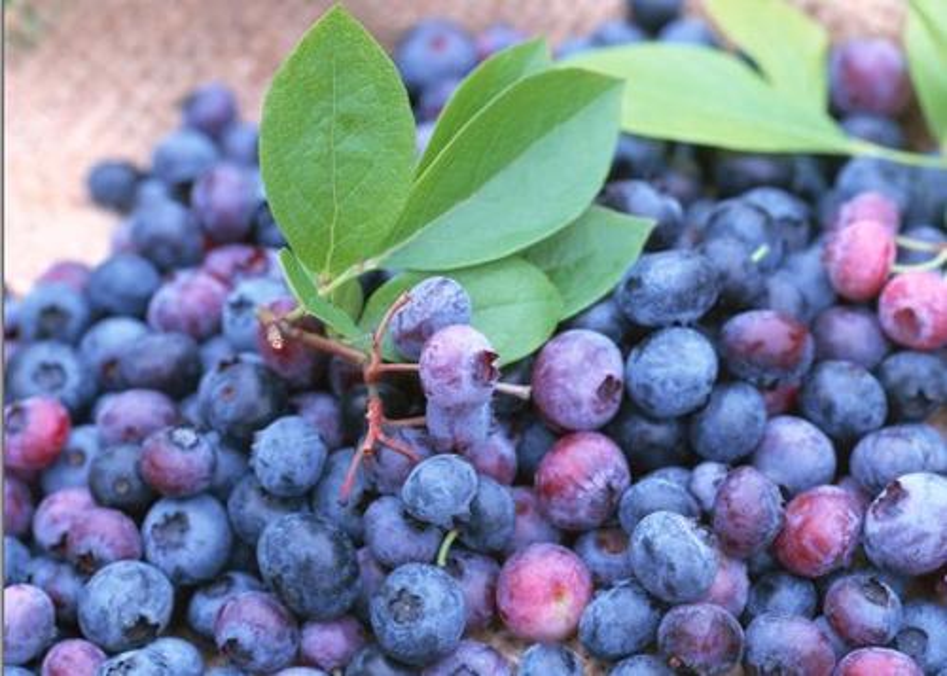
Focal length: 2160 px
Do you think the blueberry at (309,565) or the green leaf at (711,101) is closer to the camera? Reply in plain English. From the camera's viewpoint, the closer of the blueberry at (309,565) and the green leaf at (711,101) is the blueberry.
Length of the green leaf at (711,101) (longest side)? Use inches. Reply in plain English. Physically, the green leaf at (711,101) is about 2.0 in in length.
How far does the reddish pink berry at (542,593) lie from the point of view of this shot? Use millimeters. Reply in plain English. The range from the camera to the reddish pink berry at (542,593) is 304 mm.
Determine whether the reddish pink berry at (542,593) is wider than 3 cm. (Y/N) N
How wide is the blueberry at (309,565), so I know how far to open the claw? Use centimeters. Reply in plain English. For the blueberry at (309,565), the width is 1.6 cm.
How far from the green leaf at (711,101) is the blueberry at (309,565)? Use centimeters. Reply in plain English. The distance separating the blueberry at (309,565) and the green leaf at (711,101) is roughly 12.3 cm.
